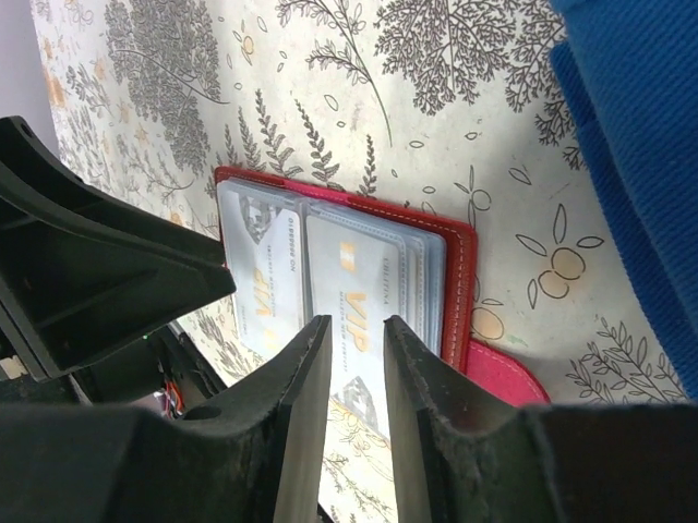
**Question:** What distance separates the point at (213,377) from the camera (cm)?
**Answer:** Approx. 36.7 cm.

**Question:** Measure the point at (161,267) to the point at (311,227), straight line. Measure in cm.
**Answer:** Approx. 6.9 cm.

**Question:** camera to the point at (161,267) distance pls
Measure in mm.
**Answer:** Approx. 206 mm.

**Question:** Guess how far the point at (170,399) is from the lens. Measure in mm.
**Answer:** Approx. 437 mm.

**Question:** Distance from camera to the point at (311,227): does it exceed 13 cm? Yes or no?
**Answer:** Yes.

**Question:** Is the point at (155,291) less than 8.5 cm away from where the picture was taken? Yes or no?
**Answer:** No.

